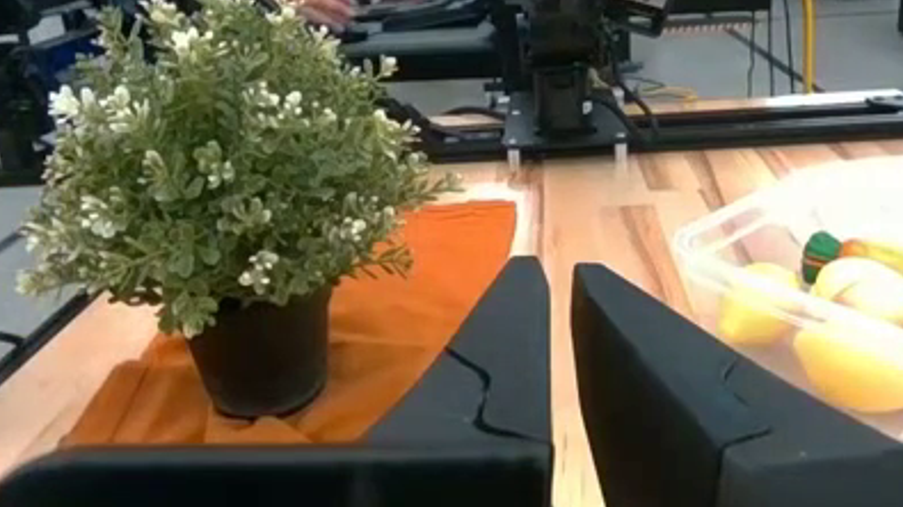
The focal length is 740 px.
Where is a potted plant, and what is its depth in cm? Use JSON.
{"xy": [236, 174], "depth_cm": 29.8}
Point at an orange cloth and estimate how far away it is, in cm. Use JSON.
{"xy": [398, 316], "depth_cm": 48.1}
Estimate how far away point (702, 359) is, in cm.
7.4
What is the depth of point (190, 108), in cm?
31.1
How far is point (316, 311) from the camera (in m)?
0.381
